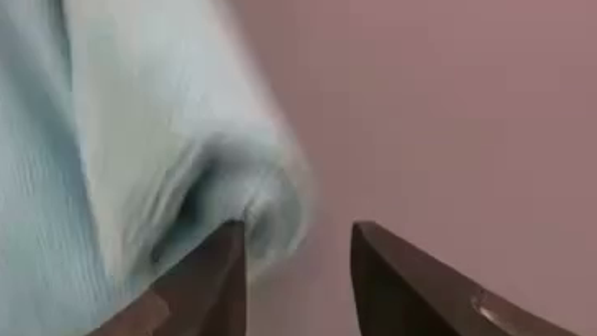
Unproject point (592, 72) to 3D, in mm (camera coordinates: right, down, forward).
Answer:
(121, -40, 231)

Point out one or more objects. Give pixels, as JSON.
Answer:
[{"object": "roll", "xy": [243, 212]}]

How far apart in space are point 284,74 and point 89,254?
0.306 ft

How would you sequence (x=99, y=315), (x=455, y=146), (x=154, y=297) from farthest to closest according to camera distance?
1. (x=455, y=146)
2. (x=99, y=315)
3. (x=154, y=297)

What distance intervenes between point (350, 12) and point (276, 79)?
0.048 m

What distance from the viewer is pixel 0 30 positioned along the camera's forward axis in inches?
6.89

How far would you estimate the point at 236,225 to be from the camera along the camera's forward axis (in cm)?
10.4

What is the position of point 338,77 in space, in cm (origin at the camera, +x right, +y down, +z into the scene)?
(1.4, -3.4, 20.1)

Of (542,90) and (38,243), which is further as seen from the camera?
(542,90)

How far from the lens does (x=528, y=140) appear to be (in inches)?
8.12

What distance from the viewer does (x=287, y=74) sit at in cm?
19.6

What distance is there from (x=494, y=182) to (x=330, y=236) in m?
0.065

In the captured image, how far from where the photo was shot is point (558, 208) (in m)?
0.194

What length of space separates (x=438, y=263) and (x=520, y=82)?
0.155 m

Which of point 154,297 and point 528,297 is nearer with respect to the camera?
point 154,297

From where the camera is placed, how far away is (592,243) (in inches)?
7.50

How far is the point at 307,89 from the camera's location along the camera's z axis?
0.638 ft

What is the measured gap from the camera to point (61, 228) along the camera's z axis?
0.152 metres
